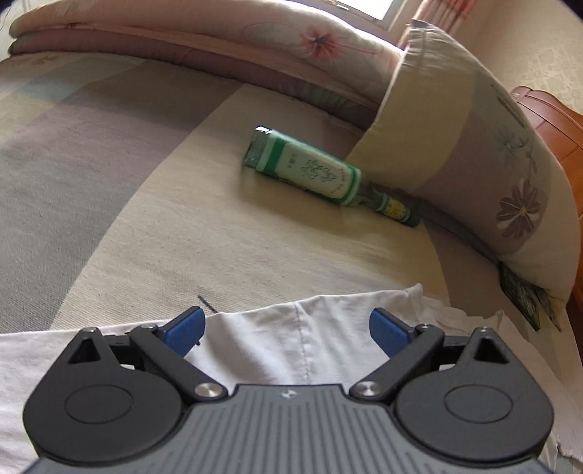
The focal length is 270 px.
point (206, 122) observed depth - 32.4 centimetres
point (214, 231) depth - 21.6 centimetres
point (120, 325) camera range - 13.6 centimetres
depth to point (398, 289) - 25.4 centimetres
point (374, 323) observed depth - 13.1 centimetres
